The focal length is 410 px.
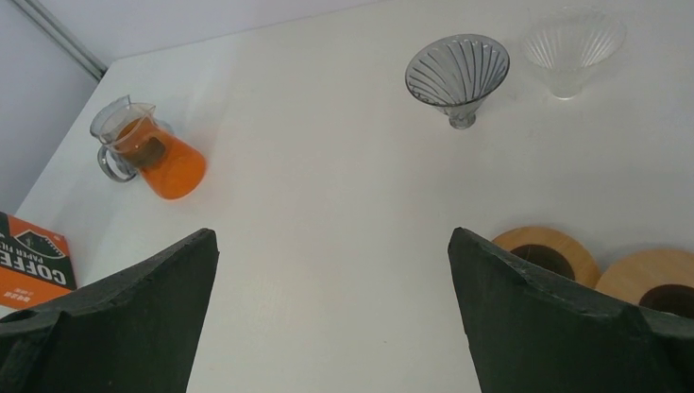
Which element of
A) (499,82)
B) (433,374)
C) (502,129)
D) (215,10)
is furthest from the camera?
(215,10)

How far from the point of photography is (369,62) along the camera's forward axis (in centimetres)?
61.7

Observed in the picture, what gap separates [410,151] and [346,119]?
0.116m

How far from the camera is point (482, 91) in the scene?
0.447 m

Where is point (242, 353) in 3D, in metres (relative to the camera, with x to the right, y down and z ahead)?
(-0.113, 0.170, 0.439)

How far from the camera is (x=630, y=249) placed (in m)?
0.368

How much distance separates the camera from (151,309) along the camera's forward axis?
94mm

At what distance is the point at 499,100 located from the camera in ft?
1.645

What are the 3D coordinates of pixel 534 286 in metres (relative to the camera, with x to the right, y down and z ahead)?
(0.042, 0.020, 0.091)

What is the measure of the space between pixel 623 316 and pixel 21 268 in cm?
64.1

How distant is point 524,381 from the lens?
9.2 cm

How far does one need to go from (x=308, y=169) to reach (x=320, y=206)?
6.5cm

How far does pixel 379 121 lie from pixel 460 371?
12.64 inches

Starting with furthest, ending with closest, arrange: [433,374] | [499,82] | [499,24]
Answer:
[499,24], [499,82], [433,374]

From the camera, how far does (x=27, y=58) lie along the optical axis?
822 mm

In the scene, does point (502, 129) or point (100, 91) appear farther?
point (100, 91)

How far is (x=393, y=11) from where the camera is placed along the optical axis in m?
0.665

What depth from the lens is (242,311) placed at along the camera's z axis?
46.5 centimetres

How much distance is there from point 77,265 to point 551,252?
0.632m

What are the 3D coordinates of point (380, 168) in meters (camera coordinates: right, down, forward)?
(0.041, -0.035, 0.507)

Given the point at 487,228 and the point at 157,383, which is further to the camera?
the point at 487,228

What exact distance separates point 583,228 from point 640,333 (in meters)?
0.378

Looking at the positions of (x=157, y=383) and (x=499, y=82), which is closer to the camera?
(x=157, y=383)
